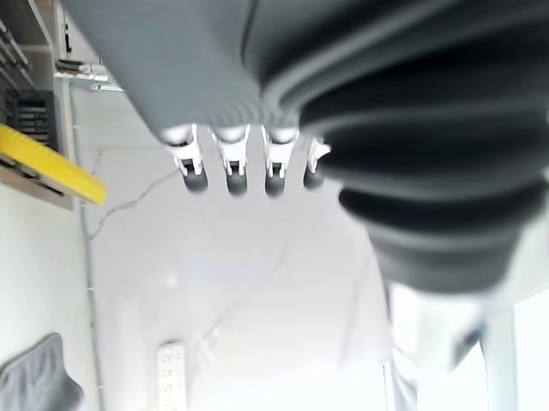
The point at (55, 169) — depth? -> Depth: 12.7in.
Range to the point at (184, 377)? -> The camera is 28.7in from the point at (184, 377).
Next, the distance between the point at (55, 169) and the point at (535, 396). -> 93.5in or so.
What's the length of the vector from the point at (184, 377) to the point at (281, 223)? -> Looks like 20.4in.
